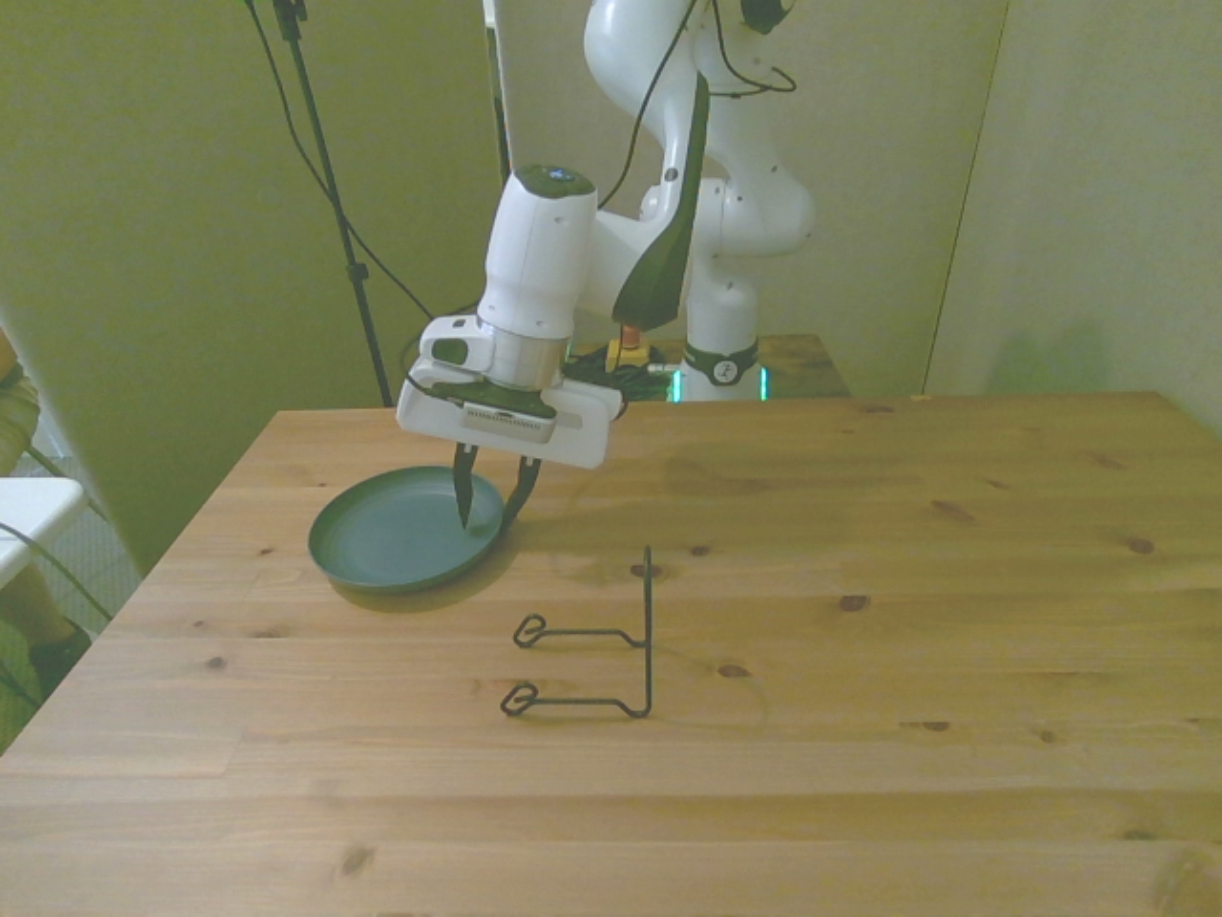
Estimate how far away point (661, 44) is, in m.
0.69
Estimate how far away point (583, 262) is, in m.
0.63
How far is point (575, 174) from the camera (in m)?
0.63
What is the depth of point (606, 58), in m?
0.71
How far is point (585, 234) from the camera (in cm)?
61.4
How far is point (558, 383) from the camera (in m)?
0.69
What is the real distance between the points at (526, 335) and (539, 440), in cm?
11.4
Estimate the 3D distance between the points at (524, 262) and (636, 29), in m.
0.27
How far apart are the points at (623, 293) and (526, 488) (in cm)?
21.0
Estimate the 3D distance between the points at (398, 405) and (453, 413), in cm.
5.0
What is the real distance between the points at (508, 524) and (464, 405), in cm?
13.7
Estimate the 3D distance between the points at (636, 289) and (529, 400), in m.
0.14
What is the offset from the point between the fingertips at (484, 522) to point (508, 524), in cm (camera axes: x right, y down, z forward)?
2.7, 0.1, -1.1
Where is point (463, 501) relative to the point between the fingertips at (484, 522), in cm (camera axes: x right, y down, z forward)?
-1.7, -2.3, -2.4
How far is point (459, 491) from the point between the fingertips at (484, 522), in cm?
4.8
